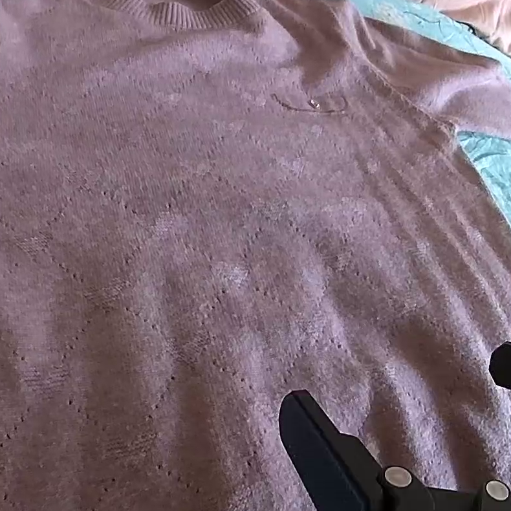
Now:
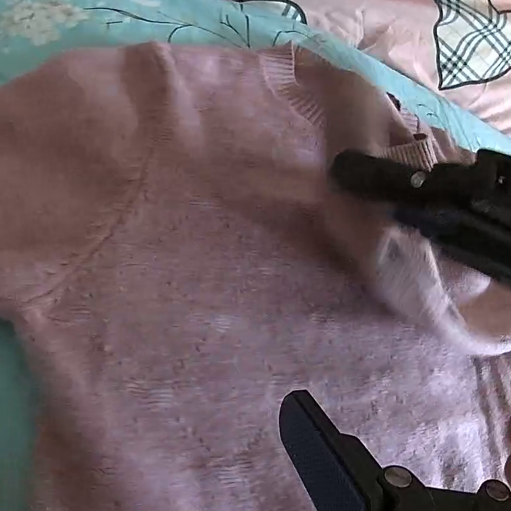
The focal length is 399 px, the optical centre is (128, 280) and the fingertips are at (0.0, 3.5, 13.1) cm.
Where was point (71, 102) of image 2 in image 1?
out of view
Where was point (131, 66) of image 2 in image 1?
out of view
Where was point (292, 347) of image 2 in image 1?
[93, 153]
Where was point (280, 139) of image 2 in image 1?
[90, 30]
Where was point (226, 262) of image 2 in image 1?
[38, 114]
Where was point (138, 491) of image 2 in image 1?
out of view
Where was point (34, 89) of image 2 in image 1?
out of view
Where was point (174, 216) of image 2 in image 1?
out of view
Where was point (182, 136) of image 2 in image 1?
[5, 51]
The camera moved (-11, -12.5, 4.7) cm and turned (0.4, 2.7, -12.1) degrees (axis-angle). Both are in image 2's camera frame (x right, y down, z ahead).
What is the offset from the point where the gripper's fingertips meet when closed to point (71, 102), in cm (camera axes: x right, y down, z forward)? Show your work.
Match in image 1: out of view, so can't triangulate
Depth: about 23.0 cm
Right of the camera: about -3.6 cm
Down from the camera: about -11.1 cm
From the fingertips = (right, down, depth) - fingertips = (-3.6, -11.1, 23.0) - (0.0, 3.5, 13.1) = (-3.6, -14.6, 9.9) cm
Between the fingers? no
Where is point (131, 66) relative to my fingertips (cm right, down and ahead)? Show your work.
Match in image 1: out of view, so can't triangulate
Depth: about 24.7 cm
Right of the camera: about 0.2 cm
Down from the camera: about -14.8 cm
From the fingertips = (right, down, depth) - fingertips = (0.2, -14.8, 24.7) - (0.0, 3.5, 13.1) = (0.2, -18.3, 11.6) cm
Between the fingers? no
